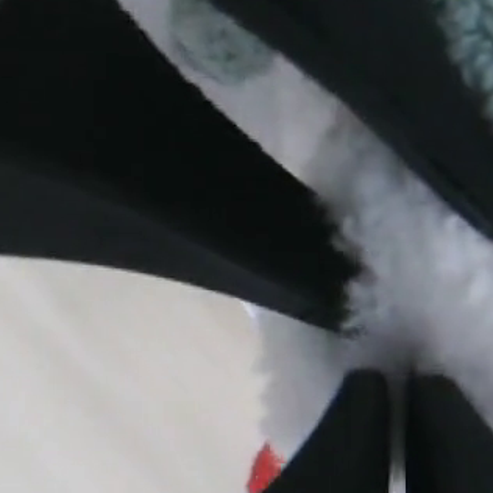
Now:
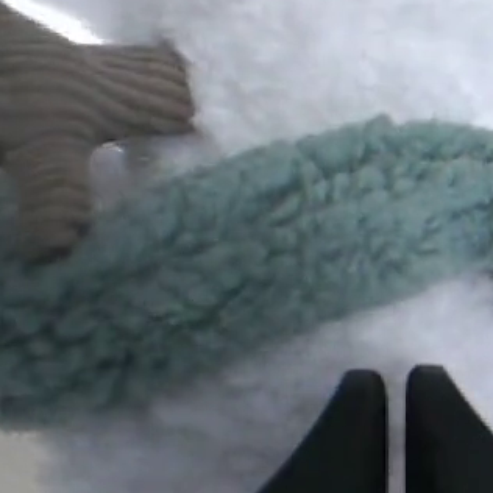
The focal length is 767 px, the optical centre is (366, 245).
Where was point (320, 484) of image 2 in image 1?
on the gripper
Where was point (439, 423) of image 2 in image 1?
on the gripper
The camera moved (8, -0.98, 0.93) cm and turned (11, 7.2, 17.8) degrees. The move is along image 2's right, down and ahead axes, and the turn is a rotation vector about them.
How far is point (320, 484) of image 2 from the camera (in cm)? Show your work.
Same point in image 1: it moves with the camera, so can't triangulate
Depth by eye: about 8.1 cm
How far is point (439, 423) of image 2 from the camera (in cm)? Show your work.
Same point in image 1: it moves with the camera, so can't triangulate
Depth by eye: about 9.5 cm
